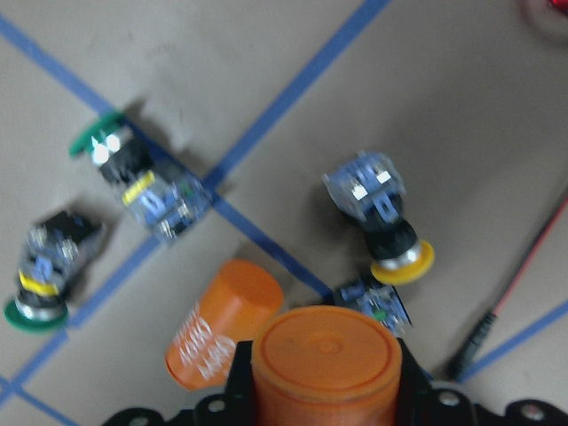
Prompt: Give me the range from the camera to the point at (x=296, y=195). (in m) Digits only.
Response: 0.261

Prompt: How far away from the viewer does the point at (x=203, y=244) sit, in m? Digits only.
Response: 0.277

Prompt: Which has the lower depth value, the point at (x=257, y=186) or the point at (x=329, y=392)?
Response: point at (x=329, y=392)

Prompt: Tell me the distance between the camera and the point at (x=88, y=235). (in m) Digits only.
Response: 0.258

Prompt: How much is the distance from the point at (x=296, y=195) to the point at (x=88, y=235), in m? Digits only.
Response: 0.133

